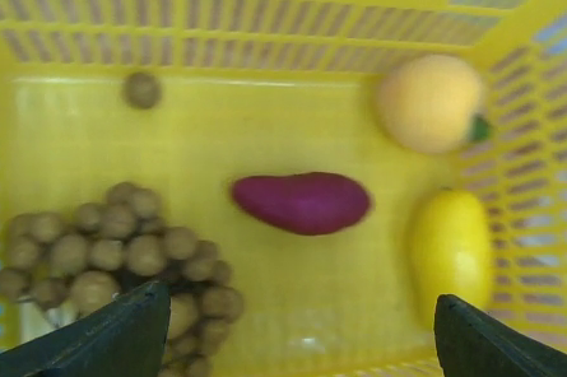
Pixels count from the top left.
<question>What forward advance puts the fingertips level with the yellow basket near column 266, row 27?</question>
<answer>259 millimetres</answer>
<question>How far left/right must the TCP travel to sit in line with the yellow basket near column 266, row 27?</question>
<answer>left: 30 millimetres</answer>
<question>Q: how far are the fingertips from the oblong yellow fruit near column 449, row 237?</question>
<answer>276 millimetres</answer>
